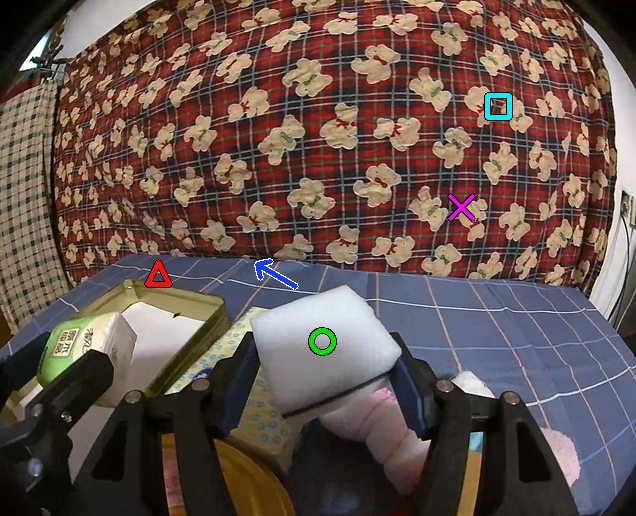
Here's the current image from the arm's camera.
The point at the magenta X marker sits thirty-six centimetres from the camera.
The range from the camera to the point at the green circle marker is ten centimetres.
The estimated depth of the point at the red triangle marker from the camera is forty-one centimetres.
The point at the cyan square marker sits twenty-six centimetres from the camera.
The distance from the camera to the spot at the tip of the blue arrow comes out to forty-four centimetres.
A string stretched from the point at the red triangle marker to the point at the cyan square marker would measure seventy-one centimetres.
